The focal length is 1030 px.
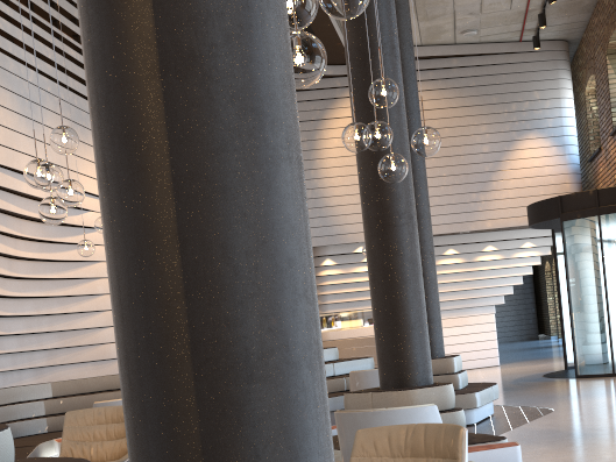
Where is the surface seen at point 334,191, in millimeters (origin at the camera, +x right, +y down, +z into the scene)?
(501, -722, 19480)

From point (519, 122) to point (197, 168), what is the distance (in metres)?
18.7

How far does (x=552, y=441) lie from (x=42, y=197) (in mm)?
5288

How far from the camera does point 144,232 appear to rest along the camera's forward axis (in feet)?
5.70

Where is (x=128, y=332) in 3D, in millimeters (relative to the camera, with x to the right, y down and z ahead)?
(-310, 175, 1766)

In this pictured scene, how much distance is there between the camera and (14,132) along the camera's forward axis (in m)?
9.46

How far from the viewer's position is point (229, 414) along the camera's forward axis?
1.69 metres

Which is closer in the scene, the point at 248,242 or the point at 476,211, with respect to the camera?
the point at 248,242

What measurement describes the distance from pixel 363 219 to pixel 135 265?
5.48 m

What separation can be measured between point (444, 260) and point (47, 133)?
11.6 m

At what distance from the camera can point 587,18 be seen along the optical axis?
18.8 m

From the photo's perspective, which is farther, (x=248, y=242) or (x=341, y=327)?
(x=341, y=327)

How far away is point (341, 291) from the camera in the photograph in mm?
19939

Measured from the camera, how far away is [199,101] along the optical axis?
1.74m

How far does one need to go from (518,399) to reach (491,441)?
671 centimetres

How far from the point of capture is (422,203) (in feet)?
37.6

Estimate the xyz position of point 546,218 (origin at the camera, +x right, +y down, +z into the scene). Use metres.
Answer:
(3.68, -0.19, 15.97)

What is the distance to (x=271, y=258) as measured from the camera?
68.9 inches

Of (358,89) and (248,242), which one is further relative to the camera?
(358,89)

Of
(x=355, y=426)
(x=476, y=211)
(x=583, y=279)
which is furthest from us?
(x=476, y=211)

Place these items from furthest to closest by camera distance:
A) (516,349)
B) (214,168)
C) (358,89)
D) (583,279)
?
1. (516,349)
2. (583,279)
3. (358,89)
4. (214,168)

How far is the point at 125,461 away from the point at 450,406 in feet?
7.58

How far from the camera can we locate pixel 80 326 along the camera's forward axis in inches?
436
